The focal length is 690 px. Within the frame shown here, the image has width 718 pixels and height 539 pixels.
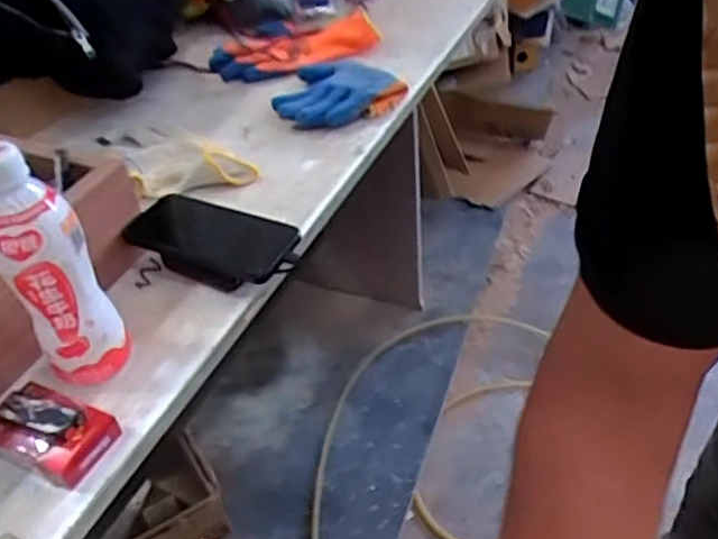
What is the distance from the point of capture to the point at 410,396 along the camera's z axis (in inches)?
58.37

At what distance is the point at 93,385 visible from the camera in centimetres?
56.3

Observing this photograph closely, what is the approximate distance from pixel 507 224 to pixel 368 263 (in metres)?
0.523

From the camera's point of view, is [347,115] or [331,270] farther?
[331,270]

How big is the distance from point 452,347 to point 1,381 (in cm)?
115.0

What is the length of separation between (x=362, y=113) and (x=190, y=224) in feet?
0.959

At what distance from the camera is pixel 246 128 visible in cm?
85.6

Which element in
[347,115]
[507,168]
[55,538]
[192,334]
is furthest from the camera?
[507,168]

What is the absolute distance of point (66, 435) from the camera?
0.502 m

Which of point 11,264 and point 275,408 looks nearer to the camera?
point 11,264

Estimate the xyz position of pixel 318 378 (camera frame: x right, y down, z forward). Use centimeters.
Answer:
(-9.2, 24.6, 155.0)

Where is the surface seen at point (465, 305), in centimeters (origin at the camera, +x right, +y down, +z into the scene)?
(26.2, 9.0, 170.2)

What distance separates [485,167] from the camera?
7.528ft

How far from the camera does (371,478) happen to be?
1344 mm

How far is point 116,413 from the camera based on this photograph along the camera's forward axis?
0.543 m

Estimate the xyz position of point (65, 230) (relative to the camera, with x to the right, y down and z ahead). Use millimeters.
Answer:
(-204, -27, 485)

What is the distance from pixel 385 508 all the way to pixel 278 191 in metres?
0.775

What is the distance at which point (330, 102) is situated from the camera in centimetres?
85.6

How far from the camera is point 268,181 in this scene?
0.762m

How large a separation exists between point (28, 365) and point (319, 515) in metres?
0.827

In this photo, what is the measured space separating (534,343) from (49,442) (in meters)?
1.293

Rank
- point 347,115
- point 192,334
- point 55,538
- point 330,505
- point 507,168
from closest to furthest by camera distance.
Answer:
point 55,538, point 192,334, point 347,115, point 330,505, point 507,168

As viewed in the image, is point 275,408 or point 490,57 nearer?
point 275,408
